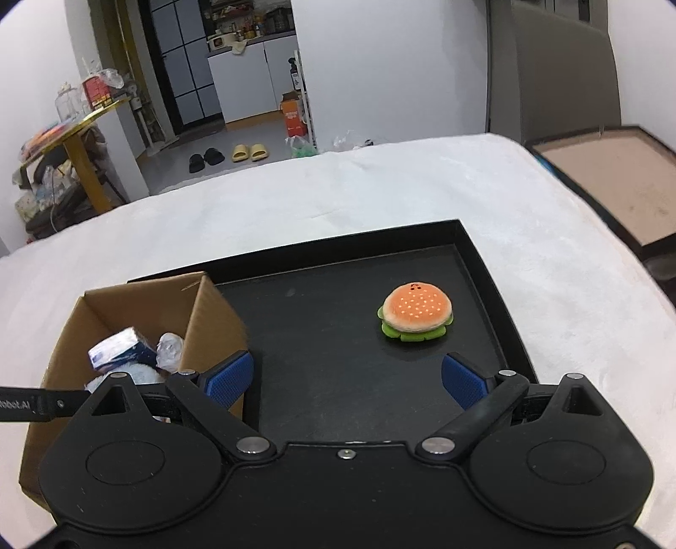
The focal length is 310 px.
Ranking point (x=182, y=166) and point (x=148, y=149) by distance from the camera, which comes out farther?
point (x=148, y=149)
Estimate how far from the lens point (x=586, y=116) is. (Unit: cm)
around 53.9 cm
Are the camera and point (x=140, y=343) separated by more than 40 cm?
no
